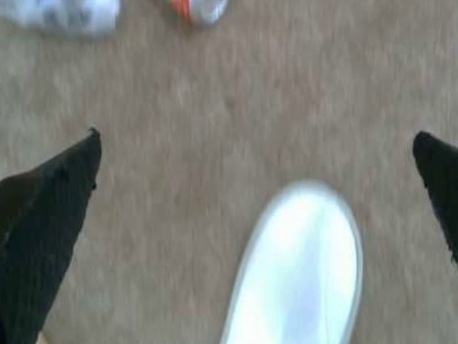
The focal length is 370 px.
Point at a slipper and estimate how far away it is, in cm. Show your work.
Location: (294, 307)
Endpoints: (236, 279), (356, 314)
Apparent span = sqrt((356 - 236)^2 + (314 - 279)^2) = 125 px
True span: about 11.7 cm
Depth = focal length * true span / apparent span = 370 * 11.7 / 125 = 34.6 cm
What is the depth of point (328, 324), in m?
0.316
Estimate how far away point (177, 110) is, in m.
0.425
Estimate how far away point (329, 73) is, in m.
0.436
